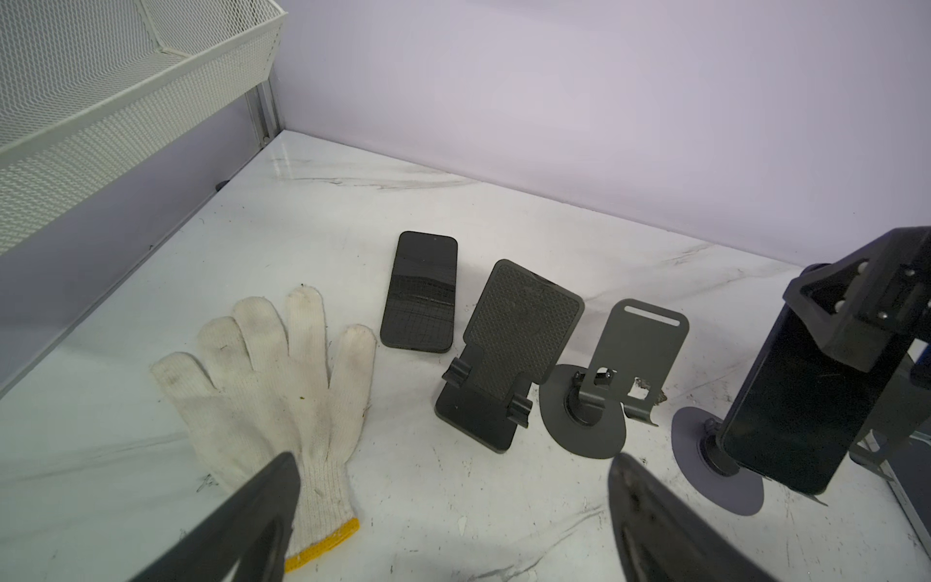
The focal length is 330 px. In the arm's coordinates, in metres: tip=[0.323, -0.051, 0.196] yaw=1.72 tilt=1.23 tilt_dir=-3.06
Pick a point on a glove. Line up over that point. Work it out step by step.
Glove: at (263, 407)
Spot straight below the gripper: (413, 553)
Error right in the picture ~ -0.126 m
Error up in the picture ~ 0.084 m
Picture right, in the arm's axes = (cos(yaw), sin(yaw)) = (cos(1.72), sin(1.72)) = (-0.149, 0.989)
Picture up, in the arm's axes = (-sin(yaw), cos(yaw)) = (-0.989, -0.149)
Move = error right * picture right + error up * picture up = -0.126 * (-0.149, 0.989) + 0.084 * (-0.989, -0.149) = (-0.064, -0.137) m
Goal = tip + move = (0.323, -0.051) + (-0.064, -0.137) = (0.259, -0.188) m
Distance to move = sqrt((-0.064)**2 + (-0.137)**2) = 0.151 m
Already lined up (within 0.02 m)? 0.151 >= 0.02, so no
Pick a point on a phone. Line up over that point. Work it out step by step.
Phone: at (422, 287)
Spot straight below the gripper: (413, 553)
Error right in the picture ~ -0.011 m (measured in the arm's xy plane; from this camera angle, the point appears right of the landing spot)
Error up in the picture ~ 0.220 m
Picture right, in the arm's axes = (cos(yaw), sin(yaw)) = (cos(1.72), sin(1.72)) = (-0.149, 0.989)
Picture up, in the arm's axes = (-sin(yaw), cos(yaw)) = (-0.989, -0.149)
Move = error right * picture right + error up * picture up = -0.011 * (-0.149, 0.989) + 0.220 * (-0.989, -0.149) = (-0.216, -0.044) m
Goal = tip + move = (0.323, -0.051) + (-0.216, -0.044) = (0.107, -0.095) m
Distance to move = sqrt((-0.216)**2 + (-0.044)**2) = 0.220 m
Already lined up (within 0.02 m)? 0.220 >= 0.02, so no
